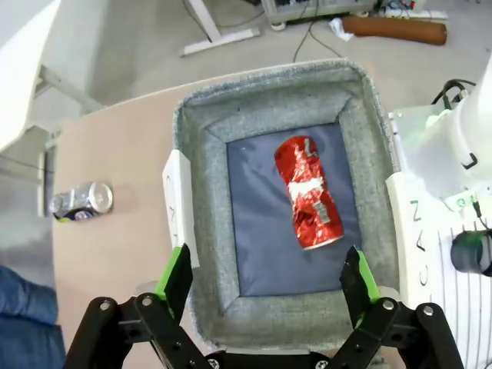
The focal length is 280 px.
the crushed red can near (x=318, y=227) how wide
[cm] 4.3 centimeters
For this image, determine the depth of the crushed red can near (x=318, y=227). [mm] 292 millimeters
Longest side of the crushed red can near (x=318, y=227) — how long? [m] 0.126 meters
